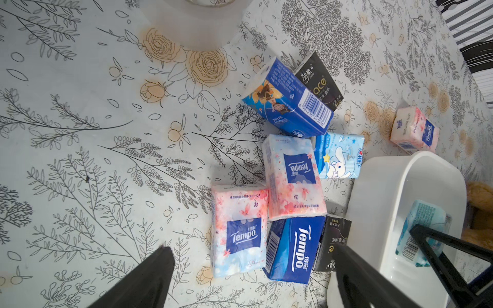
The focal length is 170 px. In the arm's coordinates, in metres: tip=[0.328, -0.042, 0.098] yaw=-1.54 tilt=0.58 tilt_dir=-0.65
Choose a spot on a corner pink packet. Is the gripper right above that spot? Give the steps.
Corner pink packet: pixel (238, 248)
Where the gripper would land: (223, 215)
Gap right in the picture ≈ 0.014 m
Gap up in the picture ≈ -0.030 m
Picture right, in the arm's axes = (cos(yaw), sin(yaw)) = (cos(-1.54), sin(-1.54)) = (0.031, -1.000)
Picture up, in the arm's axes = (-sin(yaw), cos(yaw)) = (1.000, 0.031)
Move = gap right × picture right + gap up × picture up = 0.014 × (0.031, -1.000) + (-0.030) × (1.000, 0.031) = (-0.030, -0.015) m
Target = tip + move = (0.328, -0.042) + (-0.030, -0.015) = (0.298, -0.057) m
Distance to move = √((-0.030)² + (-0.015)²) = 0.034 m
Lined up (within 0.02 m)? 0.034 ≥ 0.02, so no
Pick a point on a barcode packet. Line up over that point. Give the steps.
Barcode packet: pixel (276, 94)
Where the gripper would land: (223, 215)
Gap right in the picture ≈ 0.039 m
Gap up in the picture ≈ 0.096 m
Picture right, in the arm's axes = (cos(yaw), sin(yaw)) = (cos(-1.54), sin(-1.54)) = (0.031, -1.000)
Picture up, in the arm's axes = (-sin(yaw), cos(yaw)) = (1.000, 0.031)
Move = gap right × picture right + gap up × picture up = 0.039 × (0.031, -1.000) + 0.096 × (1.000, 0.031) = (0.097, -0.036) m
Target = tip + move = (0.328, -0.042) + (0.097, -0.036) = (0.425, -0.078) m
Distance to move = √(0.097² + (-0.036)²) = 0.103 m
Already lined up (within 0.02 m)? 0.103 ≥ 0.02, so no
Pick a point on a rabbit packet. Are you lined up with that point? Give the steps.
Rabbit packet: pixel (338, 149)
Where the gripper would land: (223, 215)
Gap right in the picture ≈ 0.133 m
Gap up in the picture ≈ 0.054 m
Picture right, in the arm's axes = (cos(yaw), sin(yaw)) = (cos(-1.54), sin(-1.54)) = (0.031, -1.000)
Picture up, in the arm's axes = (-sin(yaw), cos(yaw)) = (1.000, 0.031)
Move = gap right × picture right + gap up × picture up = 0.133 × (0.031, -1.000) + 0.054 × (1.000, 0.031) = (0.058, -0.131) m
Target = tip + move = (0.328, -0.042) + (0.058, -0.131) = (0.386, -0.173) m
Distance to move = √(0.058² + (-0.131)²) = 0.143 m
Lined up (within 0.02 m)? 0.143 ≥ 0.02, so no
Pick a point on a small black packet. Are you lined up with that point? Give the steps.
Small black packet: pixel (312, 74)
Where the gripper would land: (223, 215)
Gap right in the picture ≈ 0.097 m
Gap up in the picture ≈ 0.128 m
Picture right, in the arm's axes = (cos(yaw), sin(yaw)) = (cos(-1.54), sin(-1.54)) = (0.031, -1.000)
Picture up, in the arm's axes = (-sin(yaw), cos(yaw)) = (1.000, 0.031)
Move = gap right × picture right + gap up × picture up = 0.097 × (0.031, -1.000) + 0.128 × (1.000, 0.031) = (0.131, -0.093) m
Target = tip + move = (0.328, -0.042) + (0.131, -0.093) = (0.459, -0.135) m
Distance to move = √(0.131² + (-0.093)²) = 0.161 m
Lined up (within 0.02 m)? 0.161 ≥ 0.02, so no
